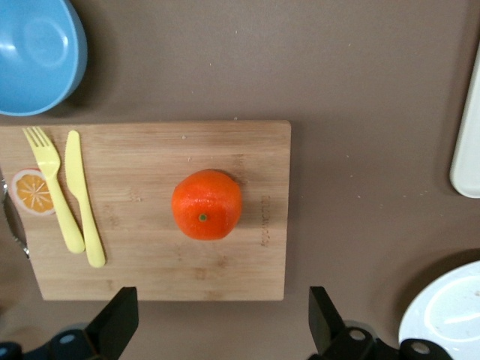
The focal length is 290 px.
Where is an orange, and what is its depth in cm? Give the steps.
Pixel: (207, 198)
Edges: (171, 204), (241, 204)
Apparent size = 241 - 171 = 70 px
True size ~ 7.1 cm
Depth = focal length * true size / apparent size = 290 * 7.1 / 70 = 29.4 cm
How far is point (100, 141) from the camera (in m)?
0.315
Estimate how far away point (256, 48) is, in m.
0.295
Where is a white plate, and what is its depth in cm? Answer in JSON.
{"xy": [442, 315], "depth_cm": 40.7}
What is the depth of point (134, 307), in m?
0.148
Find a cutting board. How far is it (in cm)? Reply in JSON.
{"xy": [136, 163], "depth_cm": 32.4}
